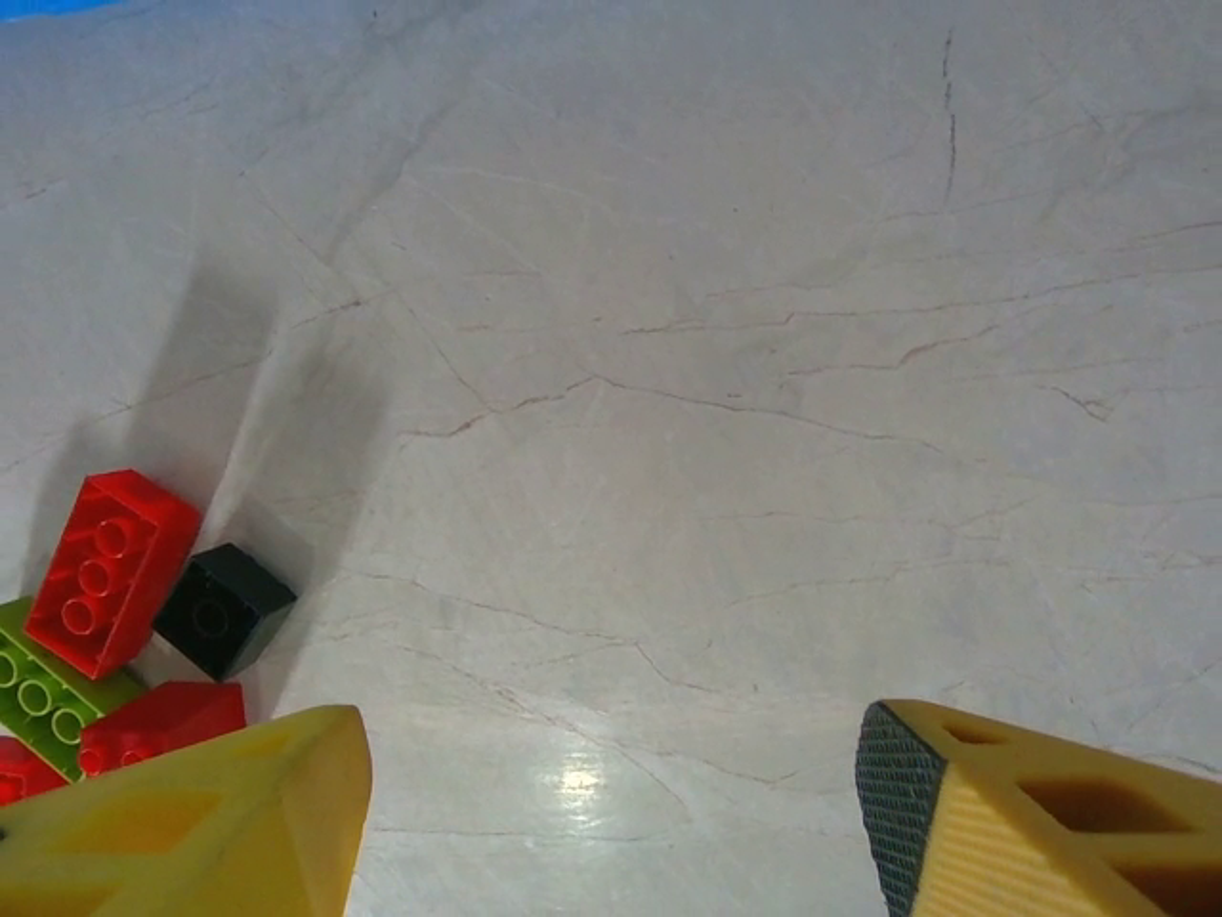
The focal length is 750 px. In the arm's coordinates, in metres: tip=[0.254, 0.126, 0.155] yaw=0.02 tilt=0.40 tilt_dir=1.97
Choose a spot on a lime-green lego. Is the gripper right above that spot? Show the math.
Lime-green lego: at (48, 702)
Going straight down, the gripper lands at: (684, 533)
Offset right in the image ≈ -0.222 m
Offset up in the image ≈ -0.060 m
Image right, in the arm's axes = (cos(yaw), sin(yaw)) = (cos(0.02), sin(0.02)) = (1.000, 0.020)
Image up, in the arm's axes = (-sin(yaw), cos(yaw)) = (-0.020, 1.000)
Move = offset right × image right + offset up × image up = -0.222 × (1.000, 0.020) + (-0.060) × (-0.020, 1.000) = (-0.221, -0.064) m
Target = tip + move = (0.254, 0.126) + (-0.221, -0.064) = (0.033, 0.062) m
Length of the move = √((-0.221)² + (-0.064)²) = 0.230 m
Lined up (within 0.02 m)? 0.230 ≥ 0.02, so no
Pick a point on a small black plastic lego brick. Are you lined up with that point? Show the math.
Small black plastic lego brick: at (226, 610)
Going straight down, the gripper lands at: (684, 533)
Offset right in the image ≈ -0.148 m
Offset up in the image ≈ -0.023 m
Image right, in the arm's axes = (cos(yaw), sin(yaw)) = (cos(0.02), sin(0.02)) = (1.000, 0.020)
Image up, in the arm's axes = (-sin(yaw), cos(yaw)) = (-0.020, 1.000)
Move = offset right × image right + offset up × image up = -0.148 × (1.000, 0.020) + (-0.023) × (-0.020, 1.000) = (-0.148, -0.026) m
Target = tip + move = (0.254, 0.126) + (-0.148, -0.026) = (0.106, 0.100) m
Length of the move = √((-0.148)² + (-0.026)²) = 0.150 m
Lined up (within 0.02 m)? 0.150 ≥ 0.02, so no
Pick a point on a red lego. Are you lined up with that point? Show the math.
Red lego: at (128, 533)
Going straight down, the gripper lands at: (684, 533)
Offset right in the image ≈ -0.182 m
Offset up in the image ≈ 0.002 m
Image right, in the arm's axes = (cos(yaw), sin(yaw)) = (cos(0.02), sin(0.02)) = (1.000, 0.020)
Image up, in the arm's axes = (-sin(yaw), cos(yaw)) = (-0.020, 1.000)
Move = offset right × image right + offset up × image up = -0.182 × (1.000, 0.020) + 0.002 × (-0.020, 1.000) = (-0.182, -0.002) m
Target = tip + move = (0.254, 0.126) + (-0.182, -0.002) = (0.072, 0.124) m
Length of the move = √((-0.182)² + (-0.002)²) = 0.182 m
Lined up (within 0.02 m)? 0.182 ≥ 0.02, so no
